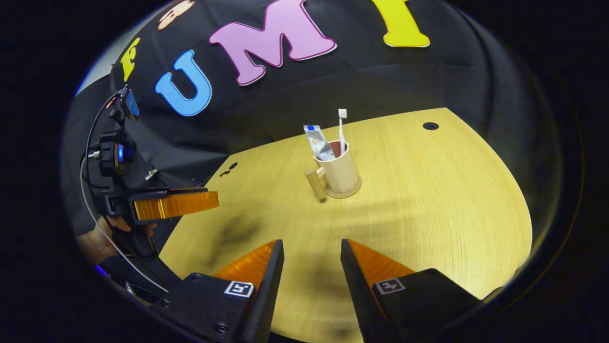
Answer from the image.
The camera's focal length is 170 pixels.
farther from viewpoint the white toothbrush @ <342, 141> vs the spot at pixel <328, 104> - The spot at pixel <328, 104>
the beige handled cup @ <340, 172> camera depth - 13.2 inches
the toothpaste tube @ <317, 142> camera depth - 13.0 inches
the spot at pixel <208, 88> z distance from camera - 19.5 inches
